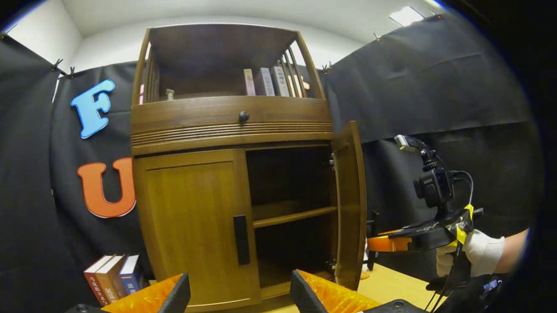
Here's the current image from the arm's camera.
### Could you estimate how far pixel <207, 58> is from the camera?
71.7 centimeters

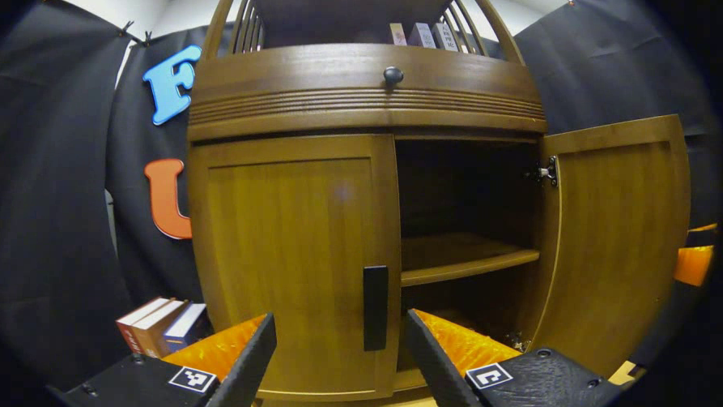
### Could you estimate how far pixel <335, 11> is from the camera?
52.3 centimeters

